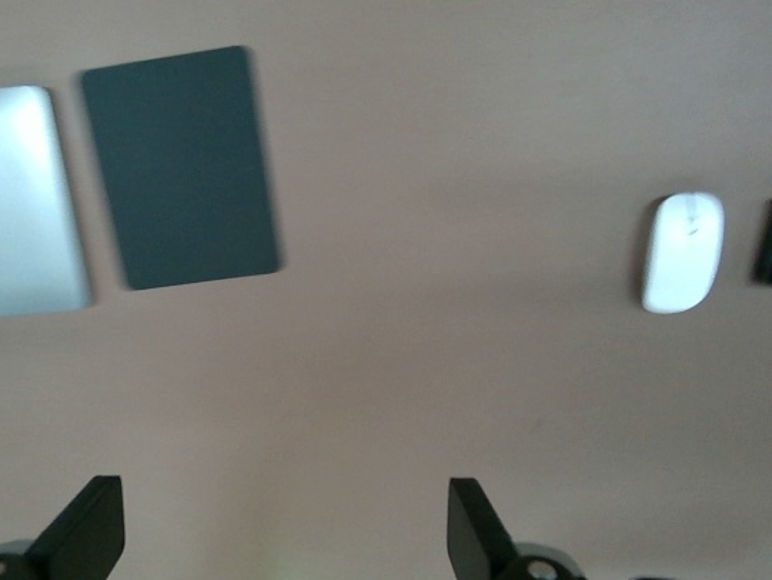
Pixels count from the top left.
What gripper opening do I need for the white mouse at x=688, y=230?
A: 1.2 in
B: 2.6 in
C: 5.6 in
B
